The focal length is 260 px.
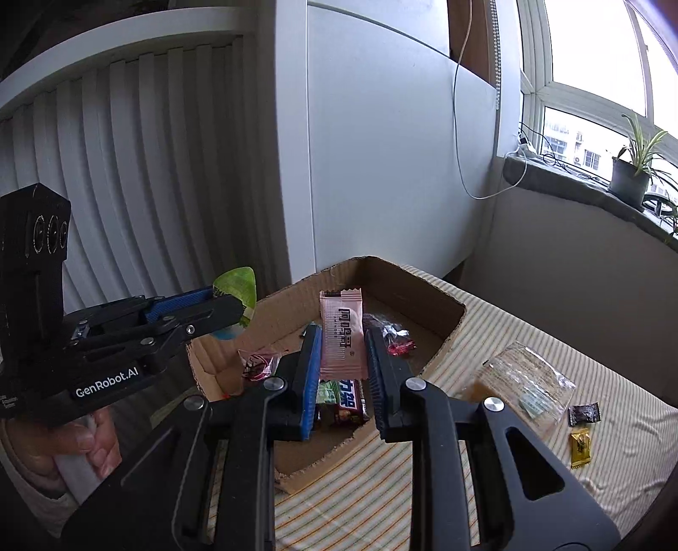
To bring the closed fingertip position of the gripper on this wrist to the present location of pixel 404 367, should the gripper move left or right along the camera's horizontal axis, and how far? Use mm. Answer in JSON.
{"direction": "right", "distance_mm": 22}

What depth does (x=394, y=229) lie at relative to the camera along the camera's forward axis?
0.407 meters

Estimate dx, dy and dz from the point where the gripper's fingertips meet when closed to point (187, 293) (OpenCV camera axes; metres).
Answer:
(-0.104, -0.019, 0.025)

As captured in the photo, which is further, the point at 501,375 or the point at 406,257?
the point at 406,257

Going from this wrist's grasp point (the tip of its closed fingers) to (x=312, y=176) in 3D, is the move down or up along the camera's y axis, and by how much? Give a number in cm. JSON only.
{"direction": "up", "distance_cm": 13.2}

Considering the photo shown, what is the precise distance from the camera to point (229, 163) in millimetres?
308

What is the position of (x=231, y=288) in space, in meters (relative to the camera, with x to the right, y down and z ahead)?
(-0.068, 0.013, 0.154)

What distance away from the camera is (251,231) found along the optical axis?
347 mm

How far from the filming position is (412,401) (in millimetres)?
72

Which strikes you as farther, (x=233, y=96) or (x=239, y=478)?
(x=233, y=96)

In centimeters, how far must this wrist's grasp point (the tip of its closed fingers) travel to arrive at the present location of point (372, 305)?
22.8

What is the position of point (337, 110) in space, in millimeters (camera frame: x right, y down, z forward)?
(-3, -169, 245)

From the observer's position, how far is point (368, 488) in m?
0.156

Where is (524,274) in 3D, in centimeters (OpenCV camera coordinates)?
(54.6, 1.8, 63.3)

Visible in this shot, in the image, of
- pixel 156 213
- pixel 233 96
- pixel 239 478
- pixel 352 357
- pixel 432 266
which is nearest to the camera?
pixel 239 478

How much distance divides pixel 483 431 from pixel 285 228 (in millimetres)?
241

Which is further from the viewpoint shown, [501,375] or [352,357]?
[501,375]

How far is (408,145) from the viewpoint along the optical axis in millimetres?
348

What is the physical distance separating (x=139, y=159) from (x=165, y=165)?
38 millimetres

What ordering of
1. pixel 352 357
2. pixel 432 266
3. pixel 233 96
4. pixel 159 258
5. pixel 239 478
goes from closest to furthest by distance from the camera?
pixel 239 478 → pixel 352 357 → pixel 233 96 → pixel 159 258 → pixel 432 266

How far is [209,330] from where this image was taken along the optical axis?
12.8 cm

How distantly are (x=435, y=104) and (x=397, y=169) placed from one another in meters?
0.151

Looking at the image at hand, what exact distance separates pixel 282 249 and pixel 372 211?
0.142m

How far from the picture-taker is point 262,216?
297 millimetres

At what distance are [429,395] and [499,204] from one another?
0.745 metres

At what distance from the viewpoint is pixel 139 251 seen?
0.276 metres

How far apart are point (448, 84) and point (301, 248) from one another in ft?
1.288
